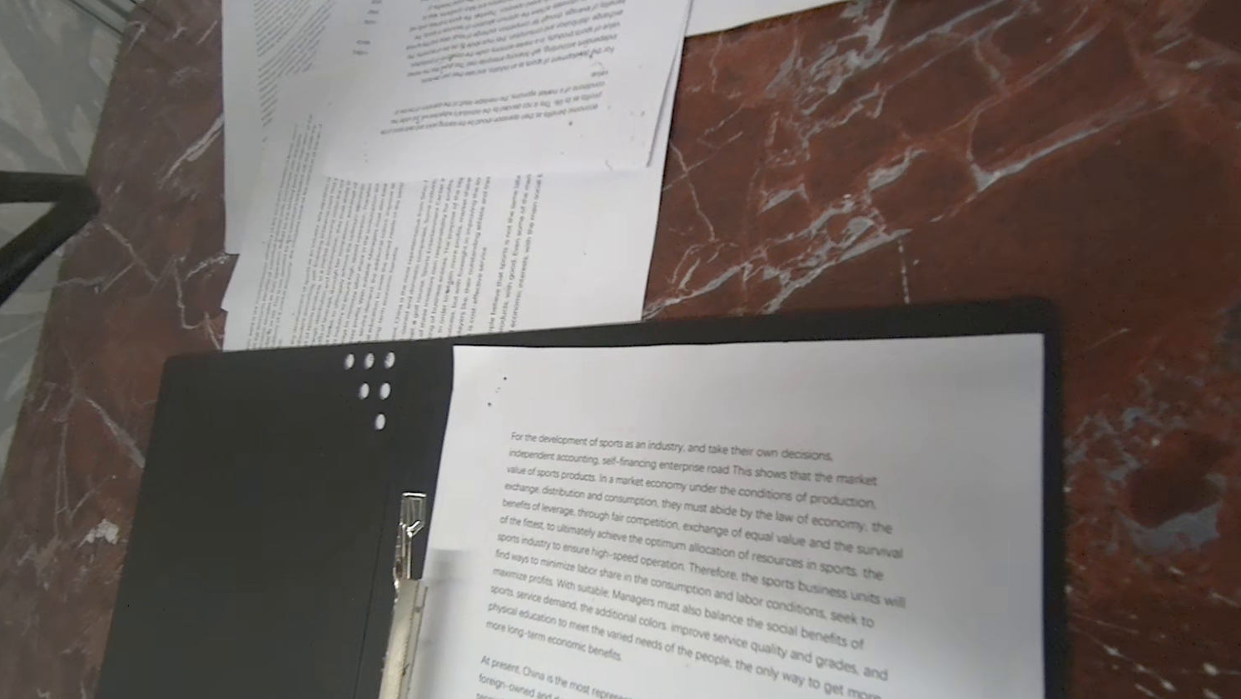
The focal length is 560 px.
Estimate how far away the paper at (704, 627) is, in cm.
19.2
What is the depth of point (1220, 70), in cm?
15.1
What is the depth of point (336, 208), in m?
0.329
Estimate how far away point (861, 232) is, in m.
0.187
